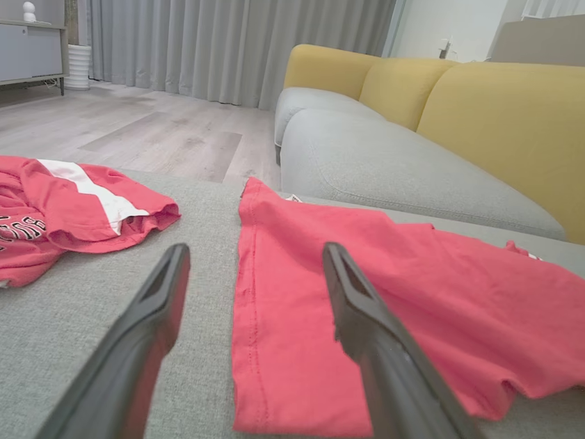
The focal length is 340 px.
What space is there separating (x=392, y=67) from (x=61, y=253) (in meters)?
2.381

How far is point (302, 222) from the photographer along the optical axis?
1.054 ft

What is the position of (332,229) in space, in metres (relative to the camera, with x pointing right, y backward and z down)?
(0.036, -0.315, 0.010)

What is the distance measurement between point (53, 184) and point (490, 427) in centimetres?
41.1

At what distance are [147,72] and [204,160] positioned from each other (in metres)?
2.394

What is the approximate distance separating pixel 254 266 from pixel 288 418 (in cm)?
13.8

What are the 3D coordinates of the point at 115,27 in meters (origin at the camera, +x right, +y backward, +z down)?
(-1.796, -3.280, -1.962)

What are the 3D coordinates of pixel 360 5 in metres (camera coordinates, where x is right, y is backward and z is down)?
(0.658, -3.399, -2.083)

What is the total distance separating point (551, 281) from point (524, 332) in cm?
7.1

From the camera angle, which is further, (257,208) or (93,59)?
(93,59)

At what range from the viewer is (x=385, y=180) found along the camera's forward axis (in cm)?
74.0

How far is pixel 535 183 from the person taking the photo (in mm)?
945

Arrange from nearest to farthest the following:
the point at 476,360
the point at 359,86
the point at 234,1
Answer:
1. the point at 476,360
2. the point at 359,86
3. the point at 234,1

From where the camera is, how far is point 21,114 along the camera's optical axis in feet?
6.067

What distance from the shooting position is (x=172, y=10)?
3261 mm

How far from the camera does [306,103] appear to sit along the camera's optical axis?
1853mm

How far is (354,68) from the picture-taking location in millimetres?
2759

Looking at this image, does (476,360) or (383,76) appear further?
(383,76)

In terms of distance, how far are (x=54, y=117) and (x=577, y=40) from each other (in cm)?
256.2

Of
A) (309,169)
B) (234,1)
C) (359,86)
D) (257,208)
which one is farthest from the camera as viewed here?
(234,1)

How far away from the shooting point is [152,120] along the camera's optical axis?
7.601ft

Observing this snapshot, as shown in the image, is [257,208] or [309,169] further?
[309,169]

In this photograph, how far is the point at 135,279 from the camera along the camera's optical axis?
9.91 inches
